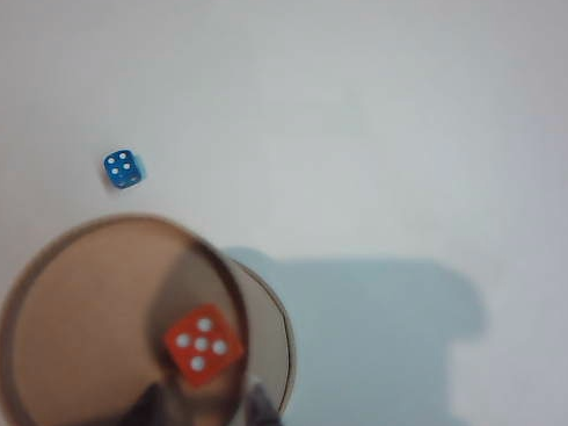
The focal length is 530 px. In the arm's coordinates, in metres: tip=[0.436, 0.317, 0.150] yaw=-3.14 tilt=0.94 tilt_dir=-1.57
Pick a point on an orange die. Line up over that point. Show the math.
Orange die: pixel (203, 345)
Going straight down, the gripper lands at: (207, 384)
Gap right in the image ≈ -0.001 m
Gap up in the image ≈ 0.007 m
Image right, in the arm's axes = (cos(yaw), sin(yaw)) = (cos(-3.14), sin(-3.14)) = (-1.000, -0.002)
Image up, in the arm's axes = (-sin(yaw), cos(yaw)) = (0.002, -1.000)
Move = gap right × image right + gap up × image up = -0.001 × (-1.000, -0.002) + 0.007 × (0.002, -1.000) = (0.001, -0.007) m
Goal = tip + move = (0.436, 0.317) + (0.001, -0.007) = (0.437, 0.310) m
Distance to move = √(0.001² + (-0.007)²) = 0.007 m
Lined up before moving (within 0.02 m)? 0.007 < 0.02, so yes
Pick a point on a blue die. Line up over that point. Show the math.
Blue die: pixel (121, 165)
Going straight down, the gripper lands at: (207, 384)
Gap right in the image ≈ -0.047 m
Gap up in the image ≈ 0.081 m
Image right, in the arm's axes = (cos(yaw), sin(yaw)) = (cos(-3.14), sin(-3.14)) = (-1.000, -0.002)
Image up, in the arm's axes = (-sin(yaw), cos(yaw)) = (0.002, -1.000)
Move = gap right × image right + gap up × image up = -0.047 × (-1.000, -0.002) + 0.081 × (0.002, -1.000) = (0.047, -0.081) m
Goal = tip + move = (0.436, 0.317) + (0.047, -0.081) = (0.483, 0.236) m
Distance to move = √(0.047² + (-0.081)²) = 0.094 m
Lined up before moving (within 0.02 m)? 0.094 ≥ 0.02, so no
